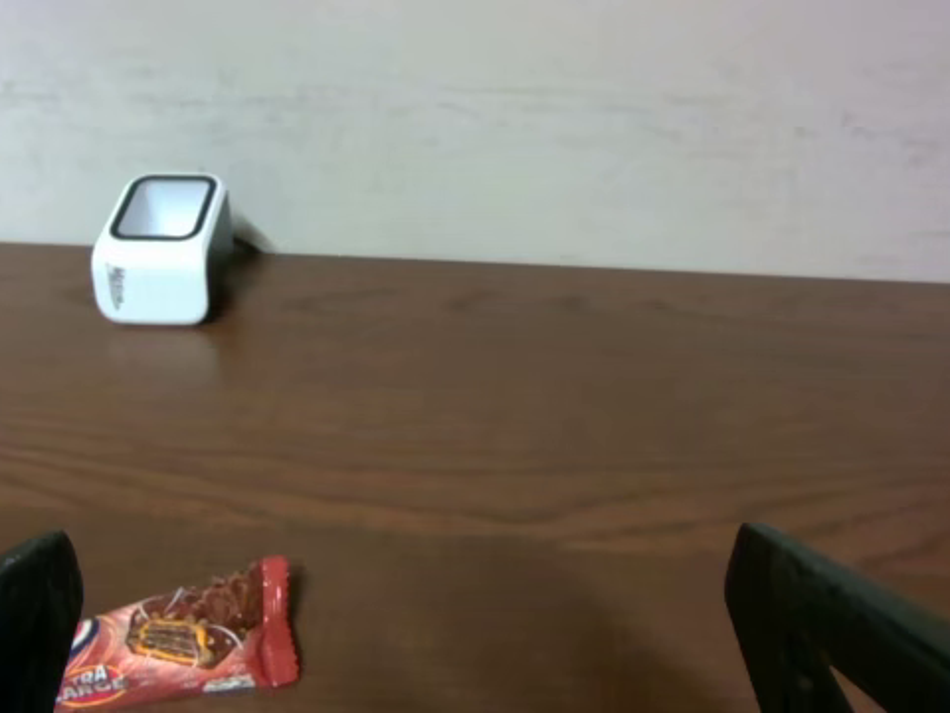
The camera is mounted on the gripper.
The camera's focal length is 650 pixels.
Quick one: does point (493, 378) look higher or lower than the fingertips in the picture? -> Higher.
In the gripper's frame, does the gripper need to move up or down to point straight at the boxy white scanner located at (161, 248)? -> Down.
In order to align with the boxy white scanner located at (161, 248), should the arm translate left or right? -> Left.
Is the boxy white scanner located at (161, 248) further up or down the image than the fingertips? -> Up.
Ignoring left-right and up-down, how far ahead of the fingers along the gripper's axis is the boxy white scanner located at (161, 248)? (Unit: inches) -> About 15.3 in.
